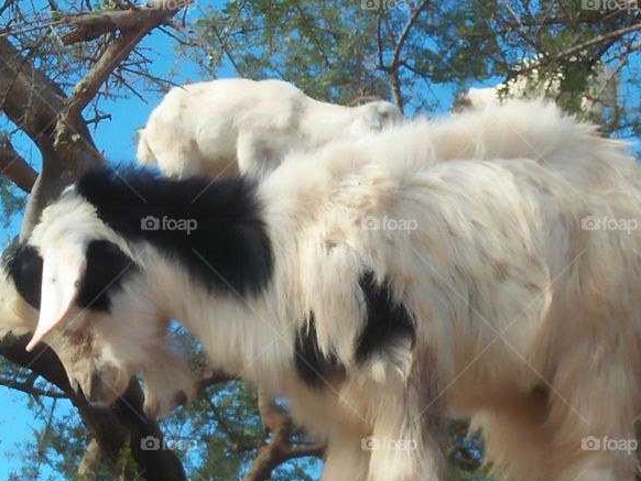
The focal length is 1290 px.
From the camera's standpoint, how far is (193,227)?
15.0 feet

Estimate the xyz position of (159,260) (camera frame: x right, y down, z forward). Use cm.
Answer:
(-56, 7, 454)

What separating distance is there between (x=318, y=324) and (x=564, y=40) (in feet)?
8.51

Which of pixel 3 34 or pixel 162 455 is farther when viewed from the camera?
pixel 162 455

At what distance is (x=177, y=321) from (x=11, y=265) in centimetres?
64

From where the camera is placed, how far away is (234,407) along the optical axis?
24.3 ft

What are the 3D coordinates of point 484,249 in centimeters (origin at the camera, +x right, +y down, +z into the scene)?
(56, 3, 445)

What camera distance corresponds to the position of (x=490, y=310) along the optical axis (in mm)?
4397

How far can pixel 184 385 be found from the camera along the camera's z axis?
4.78 m

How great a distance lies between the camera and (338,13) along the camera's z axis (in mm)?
7705

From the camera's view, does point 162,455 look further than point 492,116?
Yes

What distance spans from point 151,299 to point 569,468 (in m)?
1.57

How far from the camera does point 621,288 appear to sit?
4493mm

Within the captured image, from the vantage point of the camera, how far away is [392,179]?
4537 millimetres

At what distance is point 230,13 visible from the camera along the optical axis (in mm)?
6073

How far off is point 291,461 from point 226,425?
0.42 metres

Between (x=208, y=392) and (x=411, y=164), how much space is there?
3.02 metres

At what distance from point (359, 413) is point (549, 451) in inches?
30.2

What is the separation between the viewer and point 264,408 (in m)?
6.58

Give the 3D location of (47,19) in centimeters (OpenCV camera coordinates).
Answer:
(-100, -81, 483)
